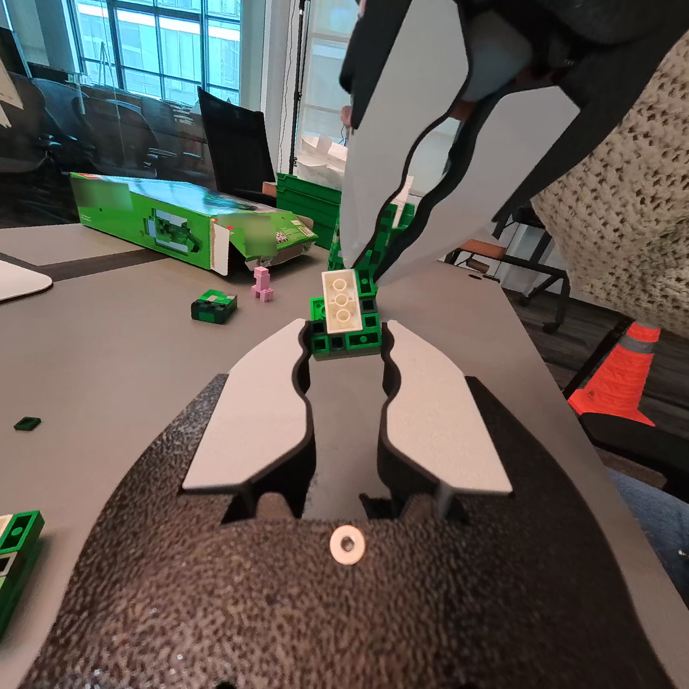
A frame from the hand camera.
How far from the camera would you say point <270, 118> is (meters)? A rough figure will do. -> 3.69m.
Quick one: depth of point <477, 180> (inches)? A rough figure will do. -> 4in.
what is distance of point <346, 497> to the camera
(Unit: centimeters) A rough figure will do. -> 18cm.
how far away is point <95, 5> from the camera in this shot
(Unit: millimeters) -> 3648mm.
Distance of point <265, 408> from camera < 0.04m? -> No.
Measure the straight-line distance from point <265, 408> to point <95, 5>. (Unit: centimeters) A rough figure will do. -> 639cm.
